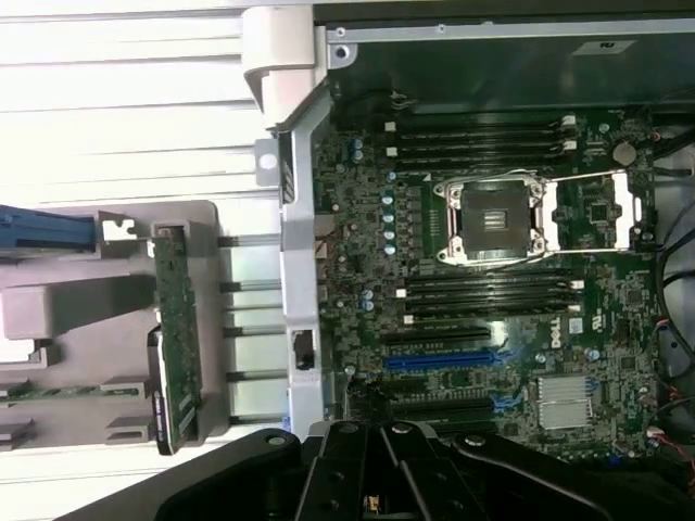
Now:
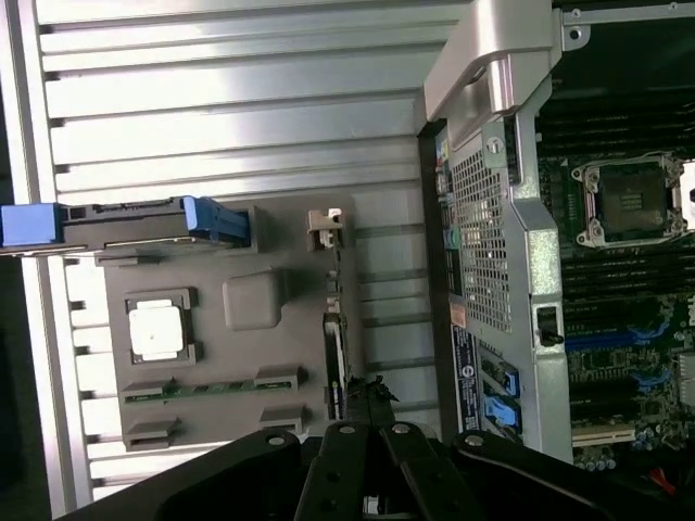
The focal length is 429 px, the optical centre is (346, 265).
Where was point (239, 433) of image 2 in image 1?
[92, 438]
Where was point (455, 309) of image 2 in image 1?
hidden
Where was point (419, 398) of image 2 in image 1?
[281, 410]
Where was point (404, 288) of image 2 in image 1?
[265, 298]
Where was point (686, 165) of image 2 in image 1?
[549, 185]
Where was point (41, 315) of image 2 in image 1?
out of view
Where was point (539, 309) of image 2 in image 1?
[294, 332]
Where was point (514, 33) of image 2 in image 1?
[274, 50]
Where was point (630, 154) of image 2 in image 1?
[495, 171]
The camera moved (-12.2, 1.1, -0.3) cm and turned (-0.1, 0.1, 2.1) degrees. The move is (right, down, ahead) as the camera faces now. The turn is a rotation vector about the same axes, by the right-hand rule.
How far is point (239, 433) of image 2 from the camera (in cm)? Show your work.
In image 1: (92, 438)
Lens distortion: small
Corrected for the turn = (92, 438) rotated by (0.1, -0.1, -2.1) degrees = (98, 447)
Parallax in x = 98 - 239 = -141 px
Pixels from centre = 98 - 346 = -248 px
Depth = (focal length * move right - pixels from centre * move ahead) / parallax = (429 * (-12.2) - (-248) * (-0.3)) / (-141) = (-5233.8 - 74.4) / (-141) = -5308.2 / (-141) = 37.6 cm
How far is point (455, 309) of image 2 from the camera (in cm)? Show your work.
In image 1: hidden, so can't triangulate
Estimated depth ≈ 35.0 cm
